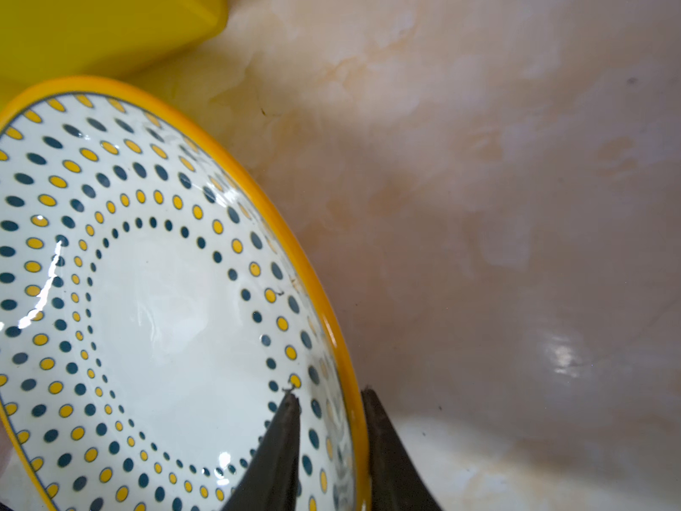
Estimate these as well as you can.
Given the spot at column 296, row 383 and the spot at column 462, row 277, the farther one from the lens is the spot at column 296, row 383.
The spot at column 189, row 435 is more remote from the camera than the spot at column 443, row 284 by 5.0 cm.
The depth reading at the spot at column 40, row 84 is 8.4 cm.
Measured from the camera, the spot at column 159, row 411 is 14.8 cm away.
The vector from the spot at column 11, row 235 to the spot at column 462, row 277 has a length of 19.8 cm.
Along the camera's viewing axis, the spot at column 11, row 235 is 12.8 cm out.
